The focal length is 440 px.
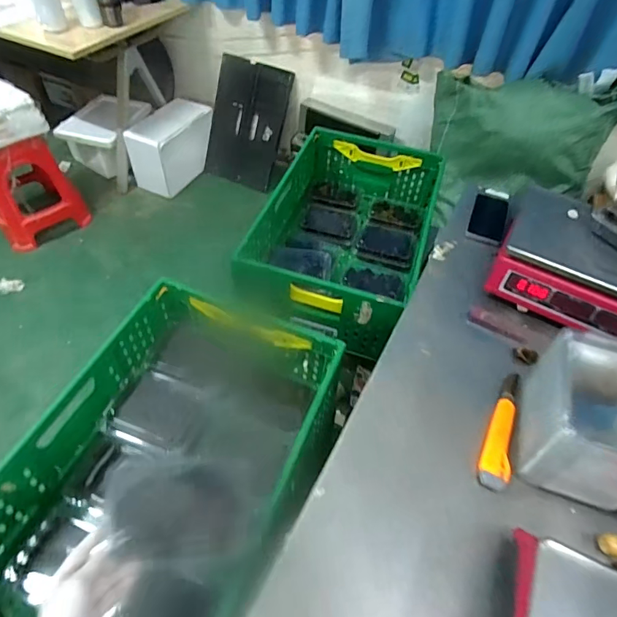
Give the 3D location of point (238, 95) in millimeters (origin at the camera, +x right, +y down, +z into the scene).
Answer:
(-368, -1113, 2286)

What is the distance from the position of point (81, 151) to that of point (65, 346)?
3.904 feet

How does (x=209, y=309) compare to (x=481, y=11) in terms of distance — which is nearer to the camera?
(x=209, y=309)

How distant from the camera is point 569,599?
42.7 centimetres

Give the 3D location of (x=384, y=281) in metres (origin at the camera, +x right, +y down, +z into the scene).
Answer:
(0.208, -0.075, 1.196)

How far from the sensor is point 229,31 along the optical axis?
7.194 ft

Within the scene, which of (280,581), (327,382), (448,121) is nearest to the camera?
(280,581)

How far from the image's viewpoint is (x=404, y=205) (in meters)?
1.43

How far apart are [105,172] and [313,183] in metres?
1.39

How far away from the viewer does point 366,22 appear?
6.000 ft

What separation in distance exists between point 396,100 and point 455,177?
0.57 meters

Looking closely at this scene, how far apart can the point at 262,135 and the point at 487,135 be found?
1139 mm

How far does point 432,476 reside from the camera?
24.13 inches

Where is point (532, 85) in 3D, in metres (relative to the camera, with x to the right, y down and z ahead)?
(0.941, -0.938, 1.836)

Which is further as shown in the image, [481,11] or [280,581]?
[481,11]

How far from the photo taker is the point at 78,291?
5.855ft

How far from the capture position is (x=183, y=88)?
2387 millimetres

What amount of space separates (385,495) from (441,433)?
5.14 inches

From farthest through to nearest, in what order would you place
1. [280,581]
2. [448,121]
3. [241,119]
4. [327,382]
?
1. [241,119]
2. [448,121]
3. [327,382]
4. [280,581]

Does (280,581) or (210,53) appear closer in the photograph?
(280,581)

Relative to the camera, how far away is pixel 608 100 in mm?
1783

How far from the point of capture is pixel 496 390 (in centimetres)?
70.3

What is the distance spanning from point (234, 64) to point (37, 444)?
214.3 cm
